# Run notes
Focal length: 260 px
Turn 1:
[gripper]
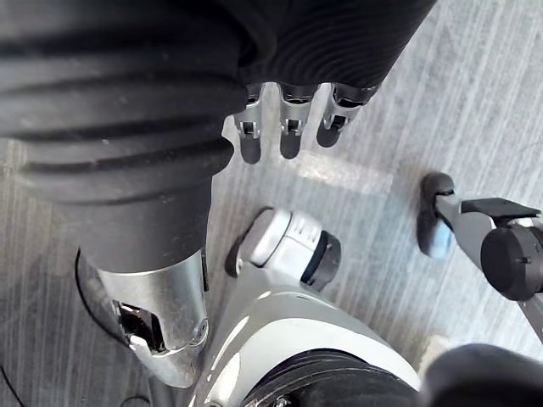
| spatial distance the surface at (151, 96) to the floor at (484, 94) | 71.7 cm |
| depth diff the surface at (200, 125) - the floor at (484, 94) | -47.9 cm |
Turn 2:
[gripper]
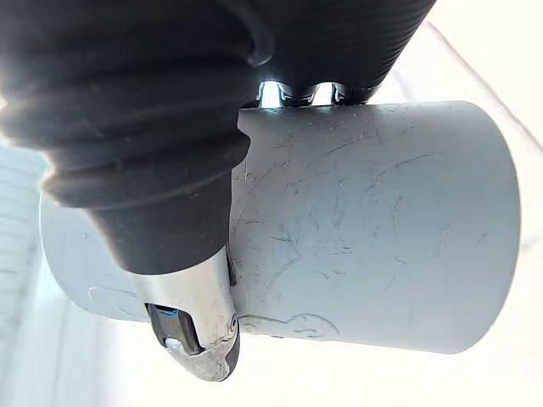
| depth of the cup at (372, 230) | 7.1 cm |
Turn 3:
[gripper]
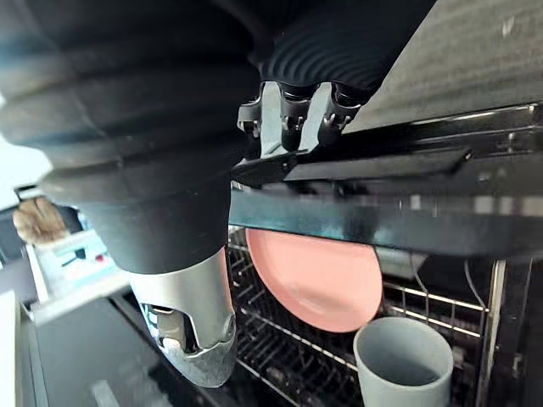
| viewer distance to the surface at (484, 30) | 35.2 cm |
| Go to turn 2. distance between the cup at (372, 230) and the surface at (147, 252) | 5.8 cm |
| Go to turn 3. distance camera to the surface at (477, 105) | 39.3 cm |
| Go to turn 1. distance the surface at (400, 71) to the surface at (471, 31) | 15.9 cm |
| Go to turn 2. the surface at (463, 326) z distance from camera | 7.6 cm |
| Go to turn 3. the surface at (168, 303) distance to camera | 6.7 cm |
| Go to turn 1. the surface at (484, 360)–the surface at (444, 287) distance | 55.7 cm |
